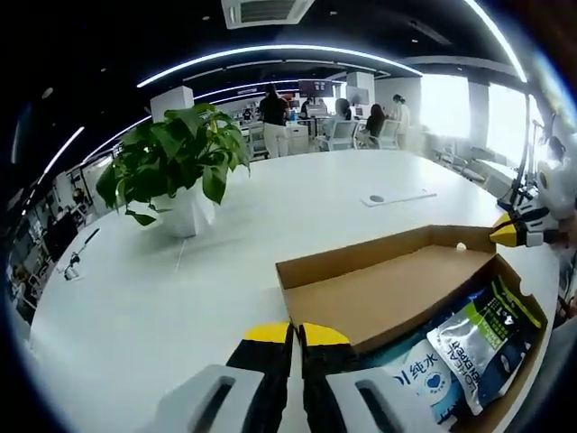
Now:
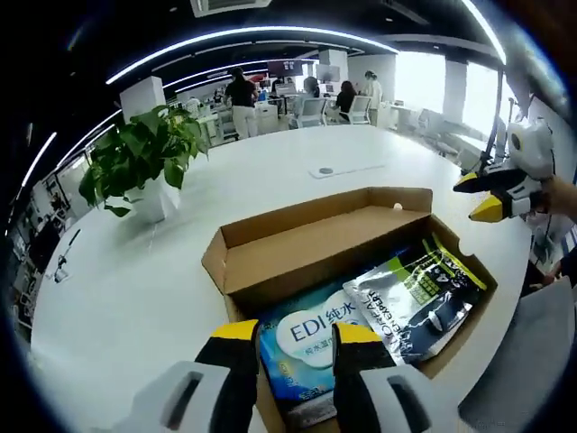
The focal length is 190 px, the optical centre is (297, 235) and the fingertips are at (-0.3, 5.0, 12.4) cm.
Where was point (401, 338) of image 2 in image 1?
[478, 385]
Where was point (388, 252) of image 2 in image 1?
[465, 297]
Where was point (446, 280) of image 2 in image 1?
[512, 322]
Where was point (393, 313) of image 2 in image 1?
[473, 361]
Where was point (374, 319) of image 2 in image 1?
[458, 370]
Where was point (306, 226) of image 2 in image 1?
[372, 268]
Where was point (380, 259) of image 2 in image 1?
[457, 305]
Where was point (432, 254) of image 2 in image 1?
[499, 297]
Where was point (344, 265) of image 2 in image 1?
[427, 314]
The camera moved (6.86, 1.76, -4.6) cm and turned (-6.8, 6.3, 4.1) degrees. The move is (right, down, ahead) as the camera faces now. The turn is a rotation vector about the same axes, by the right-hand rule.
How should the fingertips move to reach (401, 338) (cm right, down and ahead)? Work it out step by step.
Same point in image 1: (478, 385)
Lens distortion: too large to triangulate
Depth by eye ≈ 14.4 cm
Right of the camera ≈ 10.1 cm
Down from the camera ≈ 10.0 cm
From the fingertips = (right, down, depth) - fingertips = (10.1, 10.0, 14.4) - (-0.3, 5.0, 12.4) = (10.4, 5.0, 2.0) cm
Would closing now pinch that exact spot? no
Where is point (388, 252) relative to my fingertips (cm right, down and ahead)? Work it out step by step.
Same point in image 1: (465, 297)
Lens distortion: too large to triangulate
Depth by eye ≈ 23.4 cm
Right of the camera ≈ 12.1 cm
Down from the camera ≈ 2.2 cm
From the fingertips = (right, down, depth) - fingertips = (12.1, 2.2, 23.4) - (-0.3, 5.0, 12.4) = (12.4, -2.8, 11.0) cm
Would closing now pinch that exact spot? no
